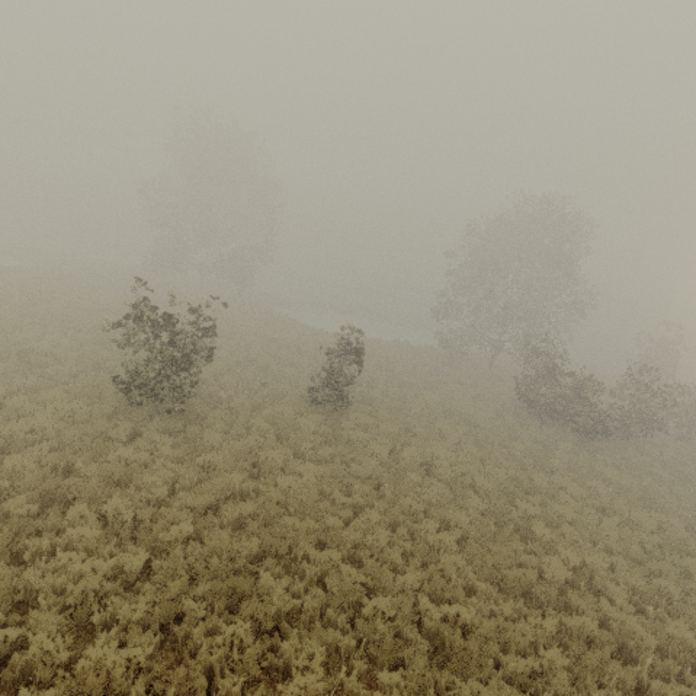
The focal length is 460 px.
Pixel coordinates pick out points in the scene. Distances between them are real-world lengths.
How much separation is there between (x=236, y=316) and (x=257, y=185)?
57.9 ft

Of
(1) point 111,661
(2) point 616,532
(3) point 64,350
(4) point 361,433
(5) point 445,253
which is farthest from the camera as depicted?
(5) point 445,253

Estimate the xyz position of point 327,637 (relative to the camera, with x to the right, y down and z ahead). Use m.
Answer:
(-0.31, 4.29, 7.09)

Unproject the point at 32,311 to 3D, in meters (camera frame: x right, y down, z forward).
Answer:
(-16.01, -1.88, 23.31)

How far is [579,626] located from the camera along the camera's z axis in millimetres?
8502

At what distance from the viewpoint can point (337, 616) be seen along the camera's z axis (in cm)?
766

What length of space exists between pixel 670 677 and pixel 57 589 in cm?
1008

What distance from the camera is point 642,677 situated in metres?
8.07

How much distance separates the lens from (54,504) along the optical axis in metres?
9.03

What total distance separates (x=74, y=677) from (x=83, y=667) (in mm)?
448

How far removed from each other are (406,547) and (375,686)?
142 inches

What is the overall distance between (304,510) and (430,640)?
3.72m

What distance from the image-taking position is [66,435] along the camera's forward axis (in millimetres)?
10746

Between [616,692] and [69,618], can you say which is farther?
[616,692]

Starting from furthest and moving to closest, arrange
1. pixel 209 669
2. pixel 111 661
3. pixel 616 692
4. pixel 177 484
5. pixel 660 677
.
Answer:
pixel 177 484, pixel 660 677, pixel 616 692, pixel 209 669, pixel 111 661

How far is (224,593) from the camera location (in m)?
7.26

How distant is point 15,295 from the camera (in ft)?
80.7

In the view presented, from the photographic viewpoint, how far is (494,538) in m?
11.9

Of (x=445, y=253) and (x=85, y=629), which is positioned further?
(x=445, y=253)

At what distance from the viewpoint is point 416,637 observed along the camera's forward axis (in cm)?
775

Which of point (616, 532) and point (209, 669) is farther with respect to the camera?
point (616, 532)
